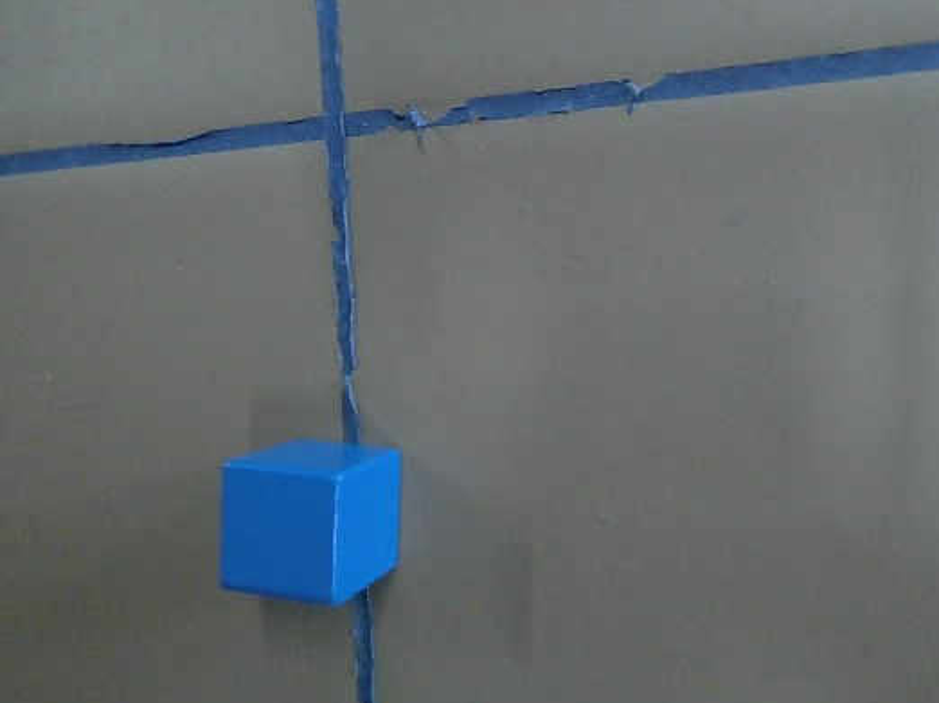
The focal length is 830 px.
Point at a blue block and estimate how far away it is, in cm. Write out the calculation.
Pixel: (310, 534)
Opposite edges: (221, 519), (397, 525)
Size in pixels = sqrt((397 - 221)^2 + (525 - 519)^2) = 176 px
Physical size: about 6.6 cm
Depth = focal length * physical size / size in pixels = 830 * 6.6 / 176 = 31.1 cm
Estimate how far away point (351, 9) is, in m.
0.34
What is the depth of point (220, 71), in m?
0.36
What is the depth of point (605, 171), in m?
0.32
